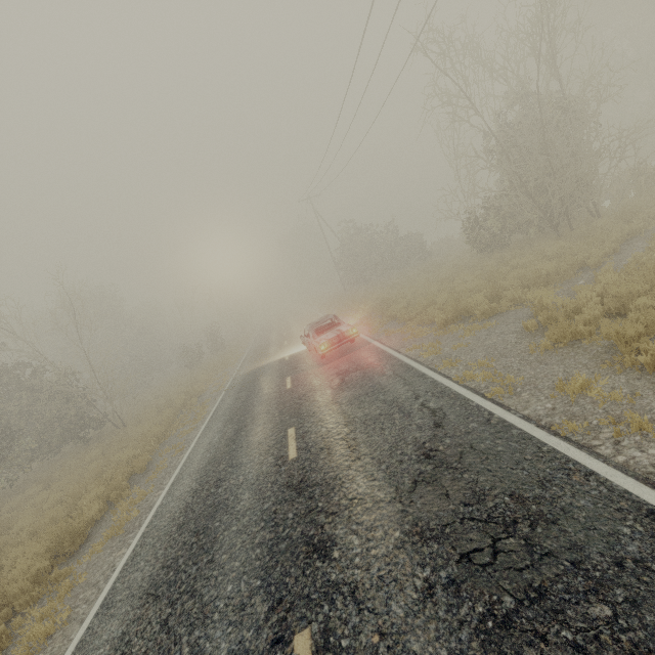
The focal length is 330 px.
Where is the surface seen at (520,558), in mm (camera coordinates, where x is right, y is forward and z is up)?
(1809, 3070, -2164)

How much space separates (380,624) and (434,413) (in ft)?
11.7

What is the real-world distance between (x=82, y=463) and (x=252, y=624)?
54.7 feet

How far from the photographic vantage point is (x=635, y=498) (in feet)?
10.4

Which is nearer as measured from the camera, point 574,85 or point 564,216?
point 564,216

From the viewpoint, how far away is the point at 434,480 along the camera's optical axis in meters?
4.46

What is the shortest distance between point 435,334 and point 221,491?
7.63 metres

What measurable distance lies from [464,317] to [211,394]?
45.8 ft

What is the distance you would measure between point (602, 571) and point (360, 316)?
1771 cm

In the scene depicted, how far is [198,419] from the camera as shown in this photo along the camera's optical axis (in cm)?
1396

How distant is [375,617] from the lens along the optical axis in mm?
3109

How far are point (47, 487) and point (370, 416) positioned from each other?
53.1 ft

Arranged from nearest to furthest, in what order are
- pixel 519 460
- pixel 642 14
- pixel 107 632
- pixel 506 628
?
pixel 506 628
pixel 519 460
pixel 107 632
pixel 642 14

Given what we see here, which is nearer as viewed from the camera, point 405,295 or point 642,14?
point 405,295

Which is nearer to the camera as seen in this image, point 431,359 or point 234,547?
point 234,547

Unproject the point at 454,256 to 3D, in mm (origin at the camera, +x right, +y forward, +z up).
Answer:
(9903, 25453, 5528)

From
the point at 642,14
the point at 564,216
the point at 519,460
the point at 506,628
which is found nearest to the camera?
the point at 506,628

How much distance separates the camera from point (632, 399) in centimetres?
448

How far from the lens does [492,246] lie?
62.6ft

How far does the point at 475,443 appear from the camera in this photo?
4832 mm

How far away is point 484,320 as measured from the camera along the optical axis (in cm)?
1006

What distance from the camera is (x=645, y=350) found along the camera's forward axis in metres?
5.11

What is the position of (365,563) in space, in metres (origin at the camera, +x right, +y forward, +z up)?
(0.43, 3.70, -2.66)
